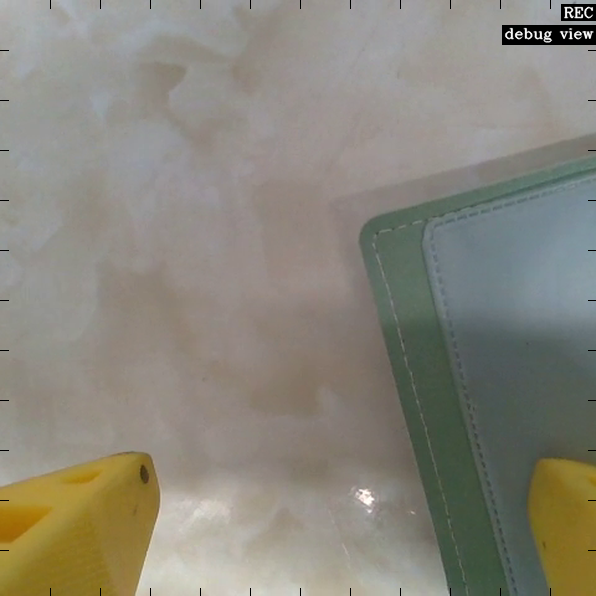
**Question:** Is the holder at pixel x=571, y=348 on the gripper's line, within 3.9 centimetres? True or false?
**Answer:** False

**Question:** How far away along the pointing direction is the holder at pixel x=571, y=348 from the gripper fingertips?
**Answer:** 1.1 centimetres more.

